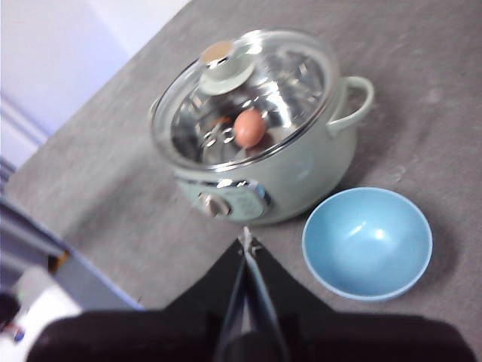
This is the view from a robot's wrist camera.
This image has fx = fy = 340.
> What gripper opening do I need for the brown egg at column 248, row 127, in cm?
4.4 cm.
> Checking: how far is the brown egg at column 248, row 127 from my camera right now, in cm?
44.5 cm.
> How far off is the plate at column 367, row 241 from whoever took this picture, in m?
0.376 m.
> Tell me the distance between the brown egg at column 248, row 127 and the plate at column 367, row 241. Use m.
0.202 m.
